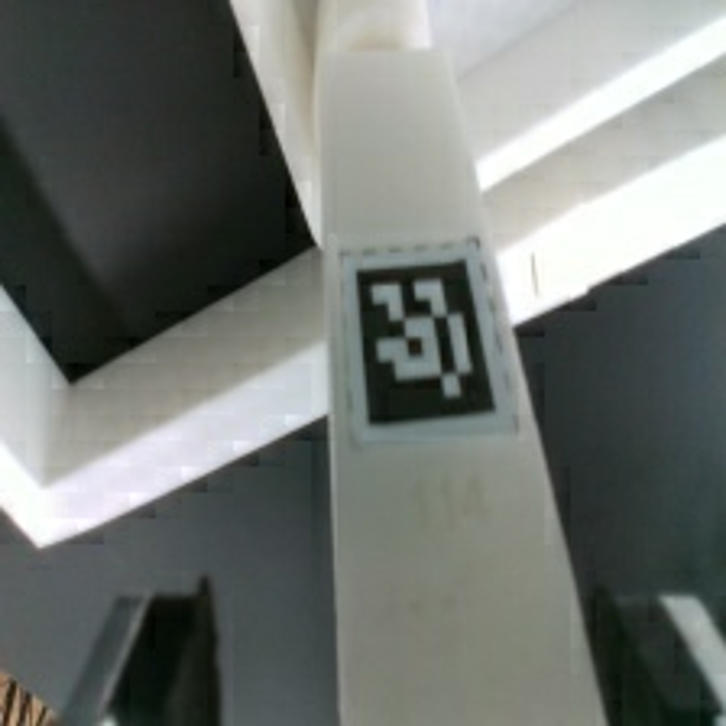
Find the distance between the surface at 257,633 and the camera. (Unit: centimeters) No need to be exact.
32 cm
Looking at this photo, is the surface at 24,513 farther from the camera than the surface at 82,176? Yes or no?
yes
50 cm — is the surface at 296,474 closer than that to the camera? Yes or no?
yes
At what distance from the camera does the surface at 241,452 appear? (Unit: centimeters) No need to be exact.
20 cm
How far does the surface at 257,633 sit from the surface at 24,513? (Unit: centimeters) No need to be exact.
14 cm
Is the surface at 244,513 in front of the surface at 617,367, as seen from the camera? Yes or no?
no
